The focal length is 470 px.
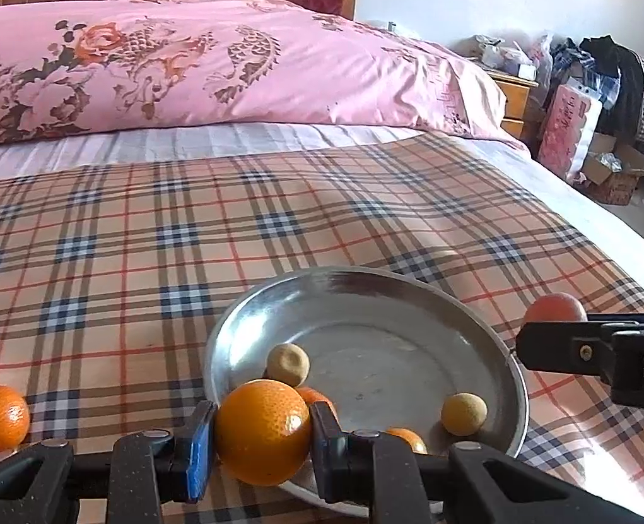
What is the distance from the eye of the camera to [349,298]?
365 mm

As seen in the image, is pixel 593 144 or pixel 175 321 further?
pixel 593 144

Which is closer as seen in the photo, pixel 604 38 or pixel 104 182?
pixel 104 182

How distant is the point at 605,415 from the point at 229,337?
285 mm

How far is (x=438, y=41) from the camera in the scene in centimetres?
212.6

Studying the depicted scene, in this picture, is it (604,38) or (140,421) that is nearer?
(140,421)

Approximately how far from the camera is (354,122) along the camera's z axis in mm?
887

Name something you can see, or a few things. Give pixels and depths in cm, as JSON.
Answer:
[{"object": "metal plate", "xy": [365, 291], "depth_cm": 37.0}]

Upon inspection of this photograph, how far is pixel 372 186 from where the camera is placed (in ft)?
1.813

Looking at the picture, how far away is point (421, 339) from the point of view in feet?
1.154

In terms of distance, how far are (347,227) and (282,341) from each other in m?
0.164

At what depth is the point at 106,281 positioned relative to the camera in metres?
0.363

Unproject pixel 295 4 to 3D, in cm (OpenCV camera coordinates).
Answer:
(-8.1, -99.3, 161.7)

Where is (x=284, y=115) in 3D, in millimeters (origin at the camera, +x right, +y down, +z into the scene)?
(-64, -268, 832)

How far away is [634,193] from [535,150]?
0.793 m

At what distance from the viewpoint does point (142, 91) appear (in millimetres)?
714

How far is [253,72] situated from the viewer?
0.810 m

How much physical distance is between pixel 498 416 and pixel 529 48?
2586 mm
